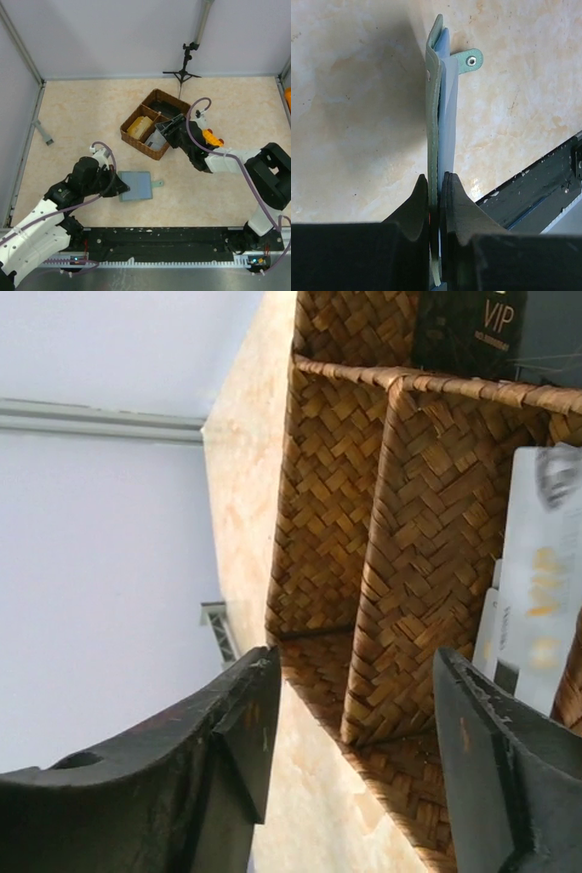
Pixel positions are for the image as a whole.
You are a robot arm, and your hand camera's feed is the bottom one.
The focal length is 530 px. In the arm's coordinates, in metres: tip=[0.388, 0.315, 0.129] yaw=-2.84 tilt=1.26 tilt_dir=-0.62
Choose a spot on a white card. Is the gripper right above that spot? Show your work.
White card: pixel (554, 552)
Spot straight below the gripper: (567, 641)
Offset right in the picture ≈ -0.004 m
Offset up in the picture ≈ 0.033 m
Picture right, in the arm's axes = (cos(yaw), sin(yaw)) = (cos(-2.84), sin(-2.84)) = (-0.955, -0.297)
Picture up, in the arm's axes = (-sin(yaw), cos(yaw)) = (0.297, -0.955)
Move = offset right × picture right + offset up × picture up = -0.004 × (-0.955, -0.297) + 0.033 × (0.297, -0.955) = (0.014, -0.030) m
New position = tip + move = (0.388, 0.315) + (0.014, -0.030) = (0.402, 0.285) m
Distance to move = √(0.014² + (-0.030)²) = 0.033 m
Lined up (within 0.02 m)? 0.033 ≥ 0.02, so no
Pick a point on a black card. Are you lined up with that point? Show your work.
Black card: pixel (533, 334)
Spot straight below the gripper: (567, 641)
Offset right in the picture ≈ -0.018 m
Offset up in the picture ≈ 0.120 m
Picture right, in the arm's axes = (cos(yaw), sin(yaw)) = (cos(-2.84), sin(-2.84)) = (-0.955, -0.297)
Picture up, in the arm's axes = (-sin(yaw), cos(yaw)) = (0.297, -0.955)
Move = offset right × picture right + offset up × picture up = -0.018 × (-0.955, -0.297) + 0.120 × (0.297, -0.955) = (0.053, -0.109) m
New position = tip + move = (0.388, 0.315) + (0.053, -0.109) = (0.441, 0.206) m
Distance to move = √(0.053² + (-0.109)²) = 0.121 m
Lined up (within 0.02 m)? 0.121 ≥ 0.02, so no
